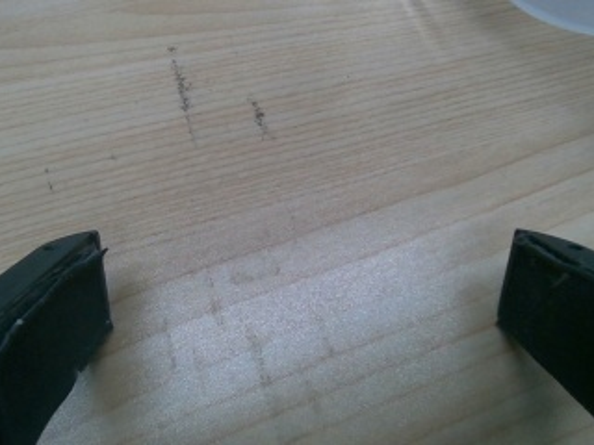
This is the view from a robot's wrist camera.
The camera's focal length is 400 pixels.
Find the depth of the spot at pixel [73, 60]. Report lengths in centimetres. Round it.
Approximately 13 centimetres

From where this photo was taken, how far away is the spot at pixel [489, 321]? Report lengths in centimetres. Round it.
Approximately 10 centimetres

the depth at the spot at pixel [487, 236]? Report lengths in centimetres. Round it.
Approximately 11 centimetres

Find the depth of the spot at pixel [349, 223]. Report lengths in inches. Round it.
Approximately 4 inches

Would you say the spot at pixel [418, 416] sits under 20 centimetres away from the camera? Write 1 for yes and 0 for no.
1

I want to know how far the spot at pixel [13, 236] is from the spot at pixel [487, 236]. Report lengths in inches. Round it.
Approximately 5 inches

